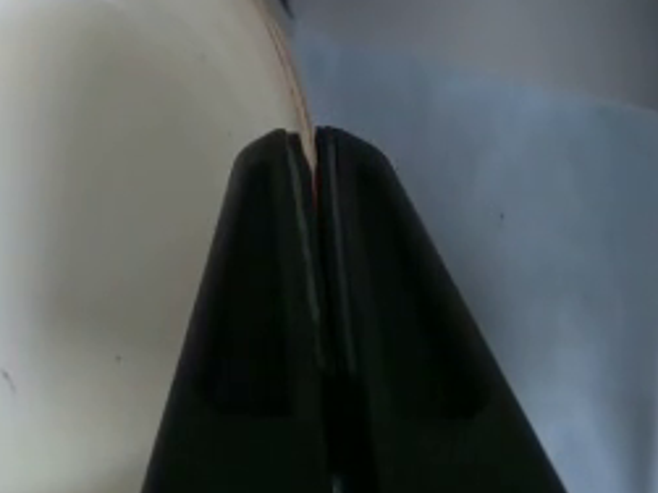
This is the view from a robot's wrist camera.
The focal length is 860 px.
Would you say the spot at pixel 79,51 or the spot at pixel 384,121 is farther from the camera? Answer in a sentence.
The farther one is the spot at pixel 384,121.
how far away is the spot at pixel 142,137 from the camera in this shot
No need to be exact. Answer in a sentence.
I'd estimate 17 cm.
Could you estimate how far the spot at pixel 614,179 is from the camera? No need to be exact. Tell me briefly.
Estimated at 88 cm.
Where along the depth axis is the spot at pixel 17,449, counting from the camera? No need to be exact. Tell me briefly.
About 18 cm.
